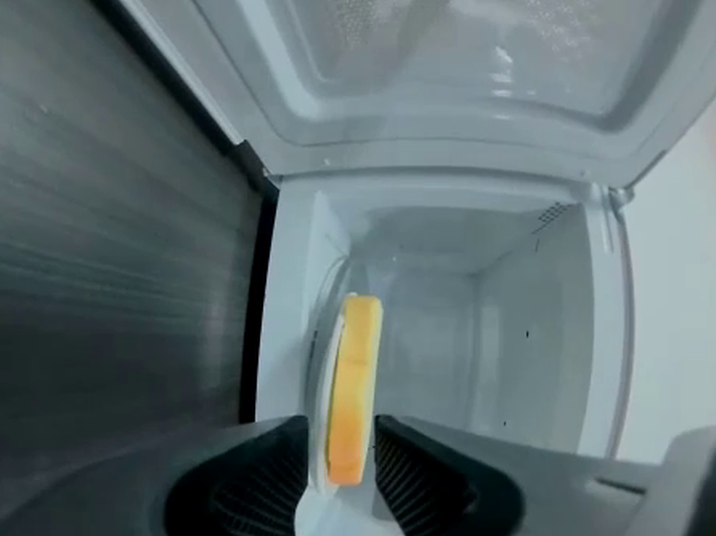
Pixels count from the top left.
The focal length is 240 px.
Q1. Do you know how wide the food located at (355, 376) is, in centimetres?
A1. 2.3 centimetres.

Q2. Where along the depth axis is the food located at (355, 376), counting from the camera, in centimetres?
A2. 12.3 centimetres.

